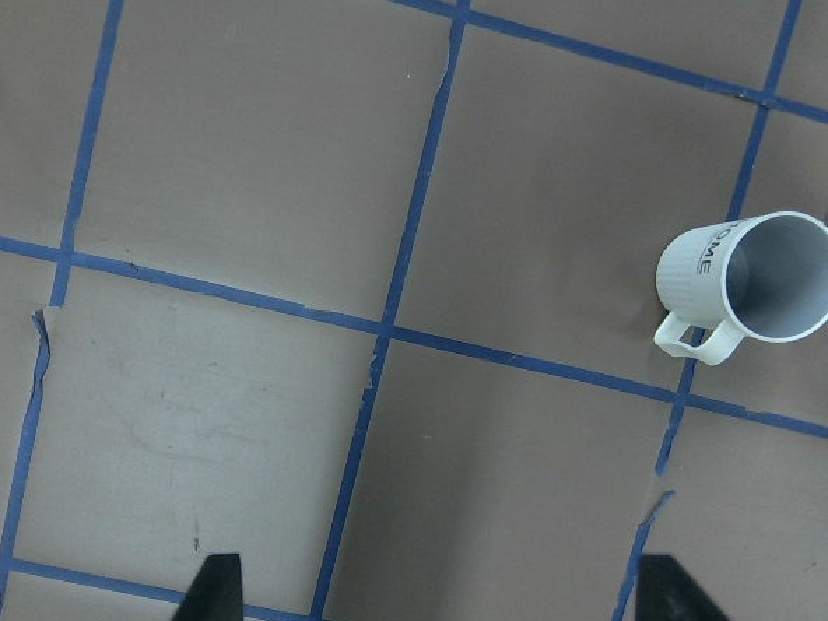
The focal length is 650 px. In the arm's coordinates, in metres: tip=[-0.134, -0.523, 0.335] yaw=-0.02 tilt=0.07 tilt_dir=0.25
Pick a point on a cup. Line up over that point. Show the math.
Cup: at (739, 279)
Going straight down, the gripper lands at: (373, 374)
Gap right in the picture ≈ 0.284 m
Gap up in the picture ≈ 0.071 m
Picture right, in the arm's axes = (cos(yaw), sin(yaw)) = (cos(-0.02), sin(-0.02)) = (1.000, -0.020)
Picture up, in the arm's axes = (-sin(yaw), cos(yaw)) = (0.020, 1.000)
Move = gap right × picture right + gap up × picture up = 0.284 × (1.000, -0.020) + 0.071 × (0.020, 1.000) = (0.285, 0.065) m
Target = tip + move = (-0.134, -0.523) + (0.285, 0.065) = (0.151, -0.458) m
Length of the move = √(0.285² + 0.065²) = 0.292 m
Lined up before the move (within 0.02 m)? 0.292 ≥ 0.02, so no
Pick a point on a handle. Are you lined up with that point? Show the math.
Handle: at (714, 350)
Going straight down, the gripper lands at: (373, 374)
Gap right in the picture ≈ 0.220 m
Gap up in the picture ≈ 0.024 m
Picture right, in the arm's axes = (cos(yaw), sin(yaw)) = (cos(-0.02), sin(-0.02)) = (1.000, -0.020)
Picture up, in the arm's axes = (-sin(yaw), cos(yaw)) = (0.020, 1.000)
Move = gap right × picture right + gap up × picture up = 0.220 × (1.000, -0.020) + 0.024 × (0.020, 1.000) = (0.220, 0.020) m
Target = tip + move = (-0.134, -0.523) + (0.220, 0.020) = (0.086, -0.503) m
Length of the move = √(0.220² + 0.020²) = 0.221 m
Lined up (within 0.02 m)? 0.221 ≥ 0.02, so no
